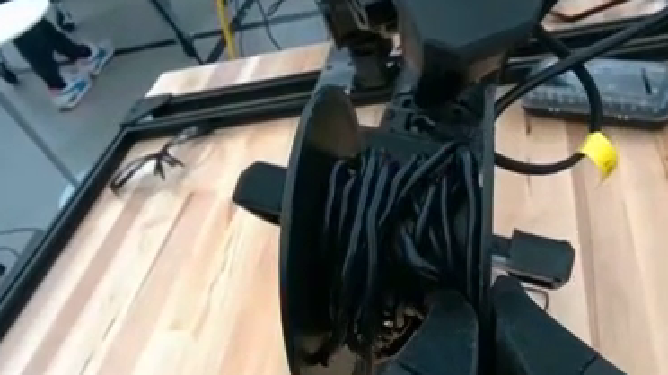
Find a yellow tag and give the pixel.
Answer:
(598, 155)

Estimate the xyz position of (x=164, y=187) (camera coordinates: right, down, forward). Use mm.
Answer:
(-204, 1, 754)

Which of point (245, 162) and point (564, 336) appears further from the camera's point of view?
point (245, 162)

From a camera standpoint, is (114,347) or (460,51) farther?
(114,347)

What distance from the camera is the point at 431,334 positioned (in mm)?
80

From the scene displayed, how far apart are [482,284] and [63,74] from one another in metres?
3.217

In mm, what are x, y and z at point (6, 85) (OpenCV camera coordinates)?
(-1687, -527, 3334)

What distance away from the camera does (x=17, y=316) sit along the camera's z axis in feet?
2.169

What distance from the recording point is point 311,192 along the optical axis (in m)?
0.128

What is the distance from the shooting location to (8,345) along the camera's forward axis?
2.069 ft

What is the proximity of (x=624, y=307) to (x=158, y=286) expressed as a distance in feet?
1.466

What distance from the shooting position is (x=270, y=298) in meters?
0.552

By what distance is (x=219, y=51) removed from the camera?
109.64 inches

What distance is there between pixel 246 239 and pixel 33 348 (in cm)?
23.2

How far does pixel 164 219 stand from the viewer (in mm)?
702

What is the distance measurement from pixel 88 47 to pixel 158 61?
1.479 feet

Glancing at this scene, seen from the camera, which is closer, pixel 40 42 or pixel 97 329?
pixel 97 329

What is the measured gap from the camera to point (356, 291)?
0.122m
